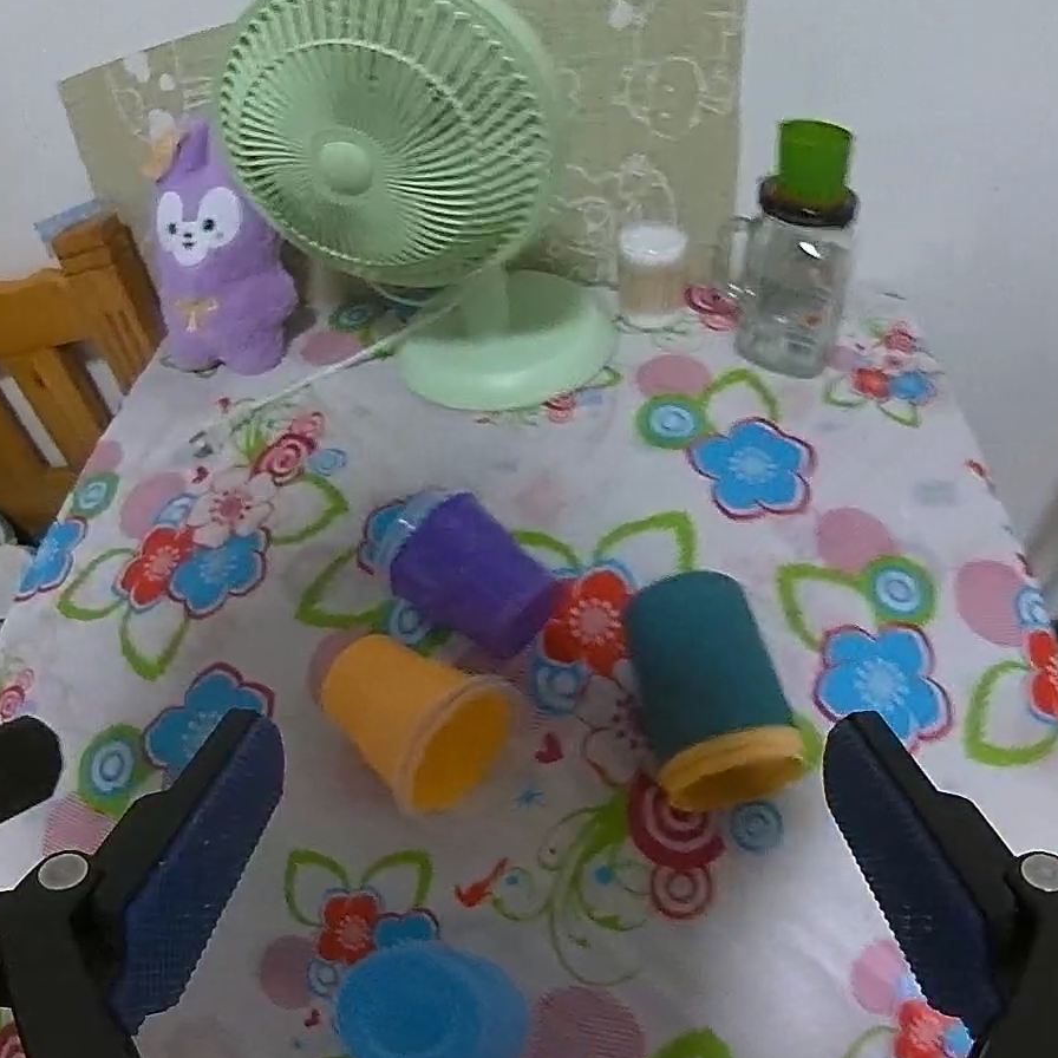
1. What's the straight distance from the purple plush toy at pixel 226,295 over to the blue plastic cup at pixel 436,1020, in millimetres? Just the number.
538
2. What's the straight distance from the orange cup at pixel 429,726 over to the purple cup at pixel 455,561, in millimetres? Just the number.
99
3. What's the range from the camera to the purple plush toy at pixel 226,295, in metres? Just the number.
0.536
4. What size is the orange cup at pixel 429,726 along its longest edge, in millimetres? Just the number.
91
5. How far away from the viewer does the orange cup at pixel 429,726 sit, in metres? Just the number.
0.286
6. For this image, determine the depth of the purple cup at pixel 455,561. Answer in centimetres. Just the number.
36.3
